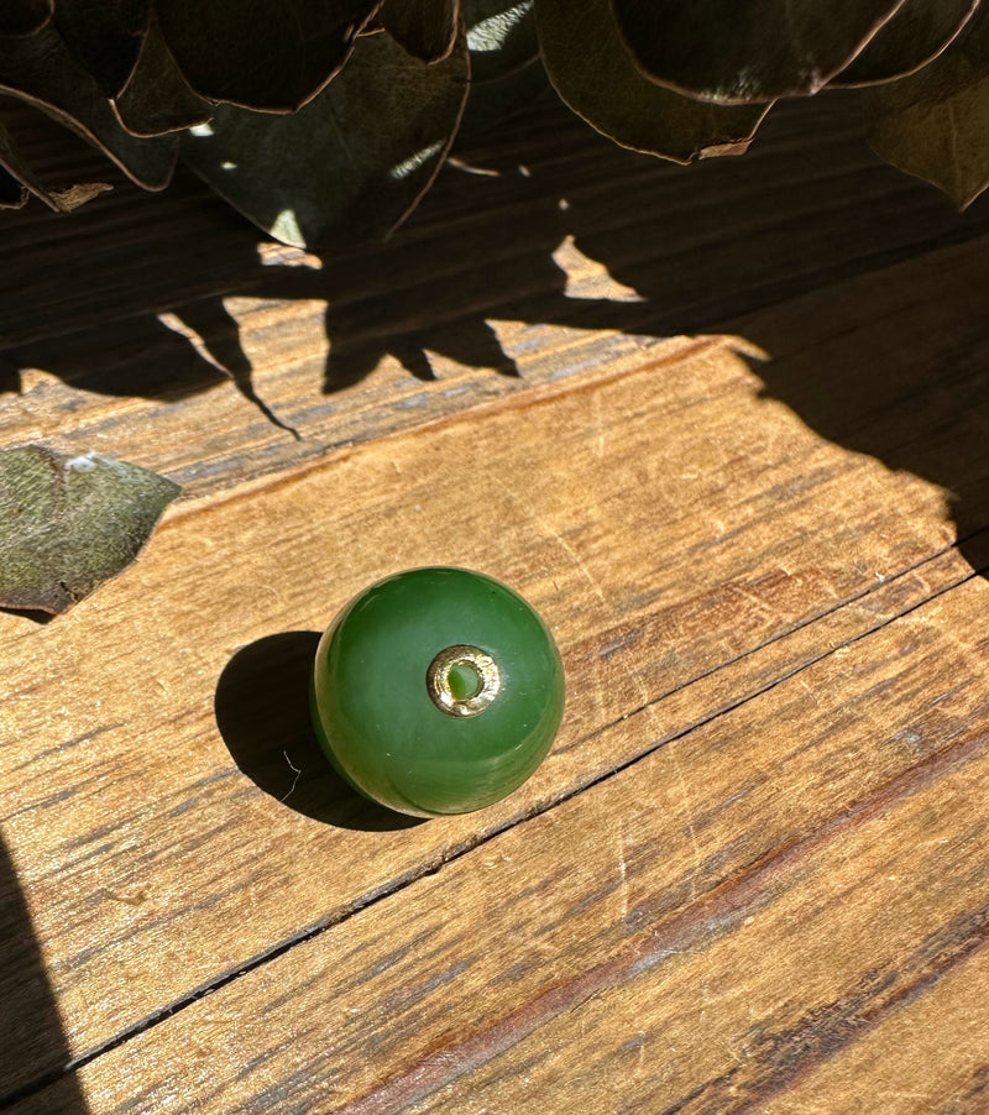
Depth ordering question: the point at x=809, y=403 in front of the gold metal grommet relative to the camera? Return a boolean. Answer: false
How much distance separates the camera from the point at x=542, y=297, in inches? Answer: 5.5
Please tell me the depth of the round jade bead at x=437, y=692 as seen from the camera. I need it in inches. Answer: 4.2
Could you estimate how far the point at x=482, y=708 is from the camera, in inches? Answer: 4.2
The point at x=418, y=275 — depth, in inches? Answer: 5.5
